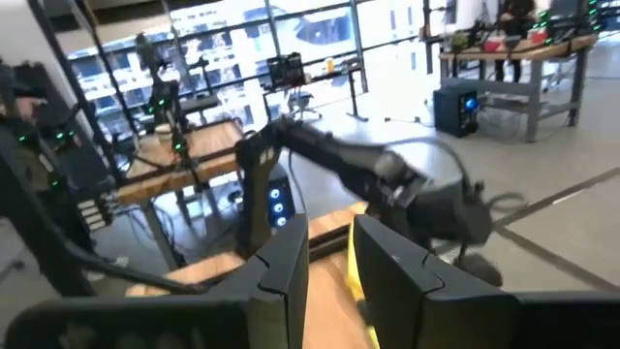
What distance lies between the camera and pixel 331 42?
16.775ft

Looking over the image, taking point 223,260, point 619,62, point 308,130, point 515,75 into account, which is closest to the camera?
point 308,130

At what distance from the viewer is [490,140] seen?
10.840 feet

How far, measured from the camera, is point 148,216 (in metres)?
1.646

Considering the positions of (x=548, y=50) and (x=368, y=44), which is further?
(x=368, y=44)

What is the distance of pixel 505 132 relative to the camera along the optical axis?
3.392 metres

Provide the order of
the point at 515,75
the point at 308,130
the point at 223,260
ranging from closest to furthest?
the point at 308,130 < the point at 223,260 < the point at 515,75

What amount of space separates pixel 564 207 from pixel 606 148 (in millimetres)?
1086

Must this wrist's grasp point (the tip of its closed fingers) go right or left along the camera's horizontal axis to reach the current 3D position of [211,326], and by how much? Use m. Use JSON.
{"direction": "left", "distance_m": 0.021}

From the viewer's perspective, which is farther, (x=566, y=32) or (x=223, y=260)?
(x=566, y=32)

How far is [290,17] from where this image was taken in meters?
4.850

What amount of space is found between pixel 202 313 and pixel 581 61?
408.4 centimetres

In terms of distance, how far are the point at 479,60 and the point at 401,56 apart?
199.1cm

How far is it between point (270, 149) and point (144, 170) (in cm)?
151.3

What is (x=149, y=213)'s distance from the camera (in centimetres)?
164.3

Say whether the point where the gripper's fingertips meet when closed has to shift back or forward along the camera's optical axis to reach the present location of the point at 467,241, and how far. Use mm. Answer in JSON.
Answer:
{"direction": "forward", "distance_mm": 238}

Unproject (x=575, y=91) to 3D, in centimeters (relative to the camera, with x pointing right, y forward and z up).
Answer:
(267.0, 310.4, 80.1)

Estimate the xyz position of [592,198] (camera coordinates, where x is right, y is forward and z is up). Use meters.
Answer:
(1.940, 2.125, -0.179)

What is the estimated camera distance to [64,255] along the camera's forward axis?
0.606 meters

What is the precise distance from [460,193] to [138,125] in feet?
9.208

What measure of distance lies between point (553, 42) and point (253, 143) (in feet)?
11.494

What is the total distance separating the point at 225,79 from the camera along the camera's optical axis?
4.895 metres

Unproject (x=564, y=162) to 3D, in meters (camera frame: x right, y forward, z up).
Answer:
(2.142, 2.603, 0.081)

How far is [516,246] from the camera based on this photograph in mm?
1863

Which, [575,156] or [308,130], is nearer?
[308,130]

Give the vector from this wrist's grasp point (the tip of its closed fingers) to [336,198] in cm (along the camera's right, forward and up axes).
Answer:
(25.3, 281.9, -22.4)

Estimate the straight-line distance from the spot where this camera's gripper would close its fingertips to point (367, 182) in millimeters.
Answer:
319
